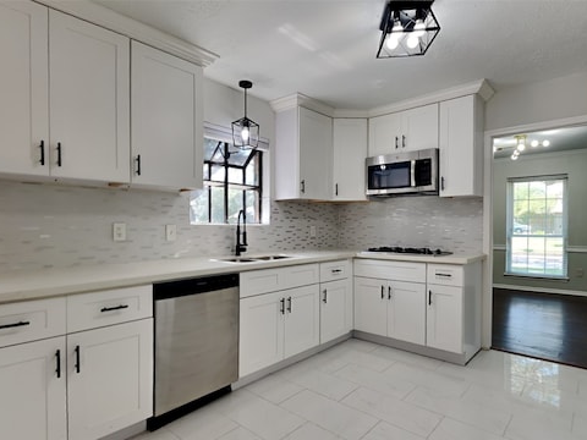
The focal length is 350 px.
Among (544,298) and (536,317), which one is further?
(544,298)

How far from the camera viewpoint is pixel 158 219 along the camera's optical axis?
8.72ft

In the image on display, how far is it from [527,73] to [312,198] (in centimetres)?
213

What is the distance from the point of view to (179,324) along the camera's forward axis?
2.06 m

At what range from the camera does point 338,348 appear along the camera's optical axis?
10.7 ft

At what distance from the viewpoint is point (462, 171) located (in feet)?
10.2

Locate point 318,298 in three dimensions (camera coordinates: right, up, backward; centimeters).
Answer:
(22, -70, -308)

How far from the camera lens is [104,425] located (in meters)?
1.77

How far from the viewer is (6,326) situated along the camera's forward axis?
1.47 meters

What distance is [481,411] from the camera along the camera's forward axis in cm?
218

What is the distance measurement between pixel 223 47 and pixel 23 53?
3.74 ft

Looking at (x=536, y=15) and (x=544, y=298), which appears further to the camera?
(x=544, y=298)

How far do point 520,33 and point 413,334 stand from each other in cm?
242

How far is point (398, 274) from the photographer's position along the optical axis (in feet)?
10.5

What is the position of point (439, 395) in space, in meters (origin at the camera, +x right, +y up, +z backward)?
(1.00, -1.20, -2.38)

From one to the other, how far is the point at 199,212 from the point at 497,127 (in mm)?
2836

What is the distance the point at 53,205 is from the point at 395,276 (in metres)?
2.70

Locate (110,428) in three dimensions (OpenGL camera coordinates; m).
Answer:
(-0.93, -1.06, -1.79)

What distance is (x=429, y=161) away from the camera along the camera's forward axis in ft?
10.7

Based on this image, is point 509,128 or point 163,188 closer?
point 163,188

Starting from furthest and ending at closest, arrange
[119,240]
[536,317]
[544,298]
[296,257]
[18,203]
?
[544,298] > [536,317] > [296,257] > [119,240] > [18,203]

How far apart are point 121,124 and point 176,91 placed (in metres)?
0.47

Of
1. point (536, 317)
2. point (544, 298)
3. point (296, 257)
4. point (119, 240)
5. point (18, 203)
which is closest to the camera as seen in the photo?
point (18, 203)
